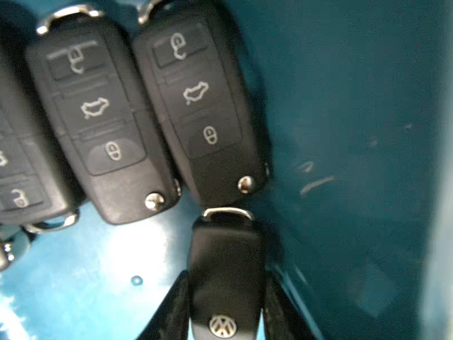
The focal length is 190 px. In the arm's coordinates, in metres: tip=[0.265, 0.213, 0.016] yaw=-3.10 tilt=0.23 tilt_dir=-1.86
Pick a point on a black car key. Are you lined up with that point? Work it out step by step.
Black car key: at (225, 265)
Going straight down, the gripper lands at: (229, 279)
Gap right in the image: about -0.002 m
Gap up in the image: about 0.017 m
Image right, in the arm's axes = (cos(yaw), sin(yaw)) = (cos(-3.10), sin(-3.10)) = (-0.999, -0.042)
Image up, in the arm's axes = (-sin(yaw), cos(yaw)) = (0.042, -0.999)
Move = gap right * image right + gap up * image up = -0.002 * (-0.999, -0.042) + 0.017 * (0.042, -0.999) = (0.003, -0.017) m
Goal = tip + move = (0.265, 0.213) + (0.003, -0.017) = (0.268, 0.196) m
Length of the move = sqrt(0.003^2 + (-0.017)^2) = 0.017 m
Lined up (within 0.02 m)? 0.017 < 0.02, so yes
